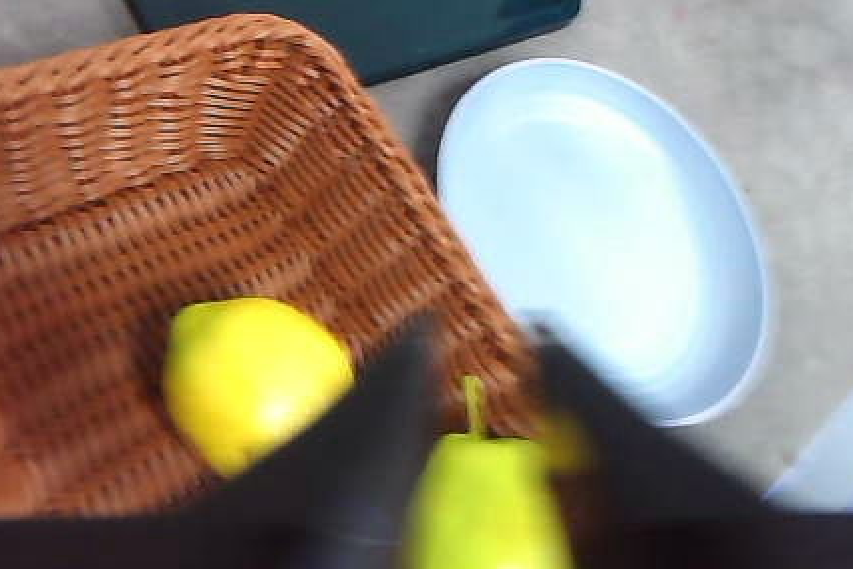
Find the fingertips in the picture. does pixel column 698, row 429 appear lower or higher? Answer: Pixel column 698, row 429 is lower in the picture.
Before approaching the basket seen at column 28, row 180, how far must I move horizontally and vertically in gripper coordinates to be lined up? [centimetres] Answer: The in-plane displacement from the gripper axis to the basket seen at column 28, row 180 amounts to 16.0 centimetres left and 4.8 centimetres down.
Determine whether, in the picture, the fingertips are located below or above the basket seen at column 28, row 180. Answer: The fingertips appear below the basket seen at column 28, row 180 in the picture.
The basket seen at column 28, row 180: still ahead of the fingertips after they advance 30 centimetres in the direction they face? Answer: no
